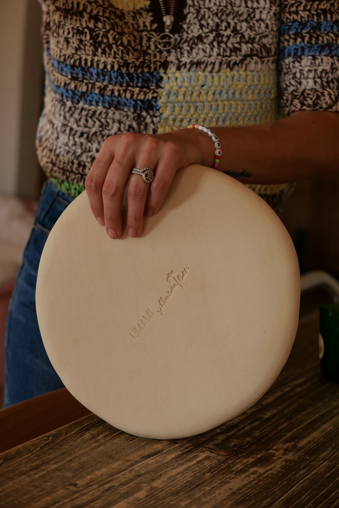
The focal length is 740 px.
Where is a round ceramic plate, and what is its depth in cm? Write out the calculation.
Position in the image: (170, 307)
Edges: (58, 374), (290, 237)
Size in the image = sqrt((290 - 58)^2 + (374 - 237)^2) = 269 px
True size: about 22.9 cm
Depth = focal length * true size / size in the image = 740 * 22.9 / 269 = 63.0 cm
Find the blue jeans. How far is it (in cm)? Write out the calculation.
Position in the image: (23, 311)
Edges: (20, 401), (47, 180)
Size in the image = sqrt((47 - 20)^2 + (401 - 180)^2) = 223 px
True size: about 27.5 cm
Depth = focal length * true size / size in the image = 740 * 27.5 / 223 = 91.3 cm
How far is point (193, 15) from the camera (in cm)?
77.4
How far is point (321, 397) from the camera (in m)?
0.741
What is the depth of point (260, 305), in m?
0.616
